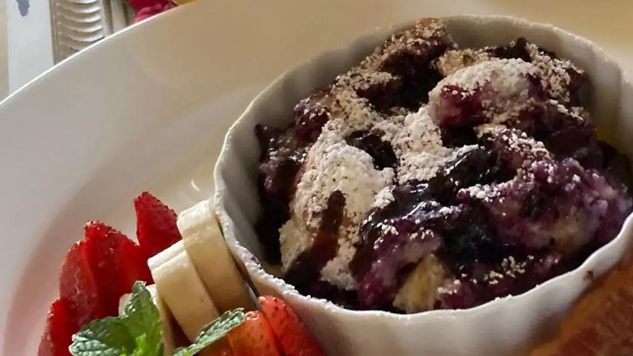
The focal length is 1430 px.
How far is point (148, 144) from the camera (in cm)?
44.4
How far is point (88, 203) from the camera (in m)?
0.433
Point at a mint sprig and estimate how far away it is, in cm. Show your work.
Location: (140, 340)
Edge pixels: (70, 352), (242, 320)
Span in the image = √((242 − 70)² + (352 − 320)²) = 175 px
Actual span ≈ 4.4 cm
Distance from the camera = focal length × actual span ÷ span in the image = 1430 × 4.4 ÷ 175 = 36.0 cm
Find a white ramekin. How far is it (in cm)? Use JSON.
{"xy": [442, 328], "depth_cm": 34.8}
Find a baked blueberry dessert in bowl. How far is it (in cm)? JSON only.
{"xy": [440, 190], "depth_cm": 36.2}
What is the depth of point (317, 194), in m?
0.371
